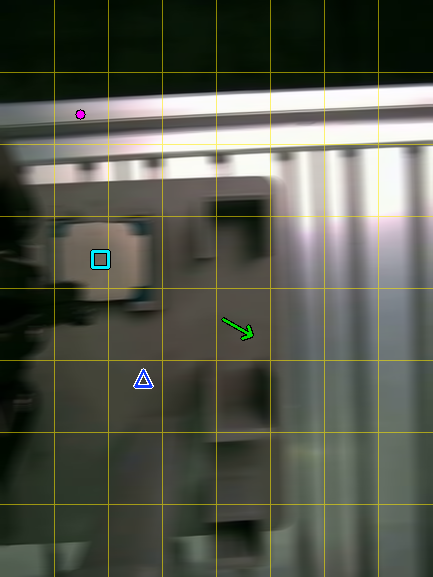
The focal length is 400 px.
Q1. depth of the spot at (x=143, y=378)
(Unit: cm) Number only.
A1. 24

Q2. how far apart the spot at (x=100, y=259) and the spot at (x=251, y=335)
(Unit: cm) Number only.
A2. 10

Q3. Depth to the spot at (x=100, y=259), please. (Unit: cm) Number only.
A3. 22

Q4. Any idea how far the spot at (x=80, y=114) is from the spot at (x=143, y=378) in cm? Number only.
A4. 16

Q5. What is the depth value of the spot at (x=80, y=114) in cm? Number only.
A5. 23

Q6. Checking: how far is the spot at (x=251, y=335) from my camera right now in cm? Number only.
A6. 24

